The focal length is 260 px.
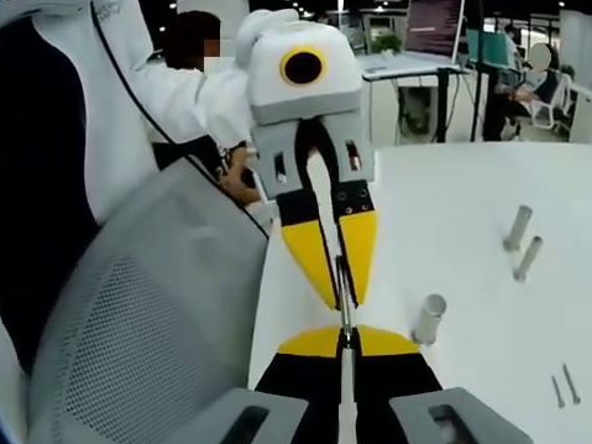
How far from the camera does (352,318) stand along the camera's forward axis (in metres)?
0.25

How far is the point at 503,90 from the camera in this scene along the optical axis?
4.827 feet

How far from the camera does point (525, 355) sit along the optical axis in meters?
0.15

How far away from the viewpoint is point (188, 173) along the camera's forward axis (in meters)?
0.31

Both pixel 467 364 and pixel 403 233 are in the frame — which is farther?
pixel 403 233

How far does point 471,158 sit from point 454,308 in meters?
0.38

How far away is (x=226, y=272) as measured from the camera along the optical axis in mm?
307

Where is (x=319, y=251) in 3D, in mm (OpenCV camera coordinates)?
(12, 15, 131)

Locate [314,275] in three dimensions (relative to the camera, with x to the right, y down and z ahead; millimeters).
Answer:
(9, 27, 128)

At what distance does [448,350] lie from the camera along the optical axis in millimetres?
196

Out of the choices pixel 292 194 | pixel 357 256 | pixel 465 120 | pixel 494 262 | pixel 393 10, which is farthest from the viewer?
pixel 393 10

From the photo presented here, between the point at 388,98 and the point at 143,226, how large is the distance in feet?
3.36

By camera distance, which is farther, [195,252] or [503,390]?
[195,252]

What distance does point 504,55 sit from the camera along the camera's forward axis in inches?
39.23

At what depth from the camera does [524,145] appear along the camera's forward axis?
1.534 ft

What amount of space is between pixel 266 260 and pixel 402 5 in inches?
223.71

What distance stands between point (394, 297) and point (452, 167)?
12.92 inches

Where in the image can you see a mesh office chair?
(135, 318)
